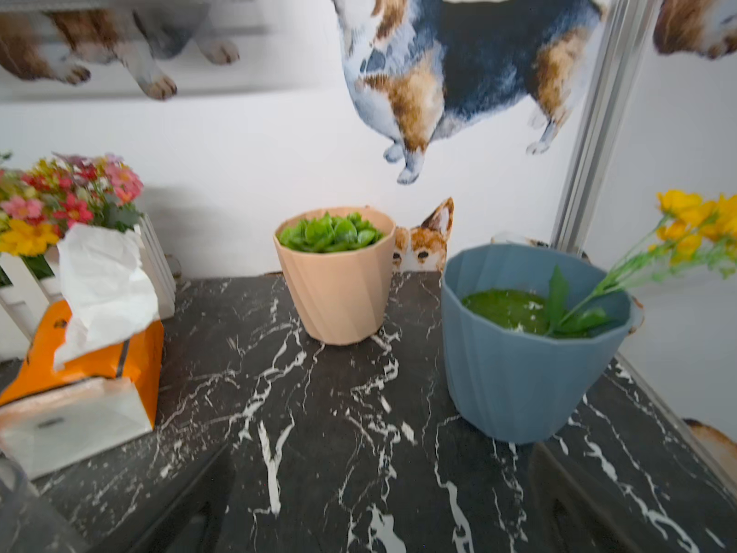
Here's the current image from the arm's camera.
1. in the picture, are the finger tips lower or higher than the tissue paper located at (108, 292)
lower
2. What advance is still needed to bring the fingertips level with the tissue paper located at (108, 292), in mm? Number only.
179
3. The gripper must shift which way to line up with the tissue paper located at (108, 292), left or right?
left
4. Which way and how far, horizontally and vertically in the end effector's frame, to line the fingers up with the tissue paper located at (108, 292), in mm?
249 to the left and 45 down
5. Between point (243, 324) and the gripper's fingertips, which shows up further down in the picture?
the gripper's fingertips
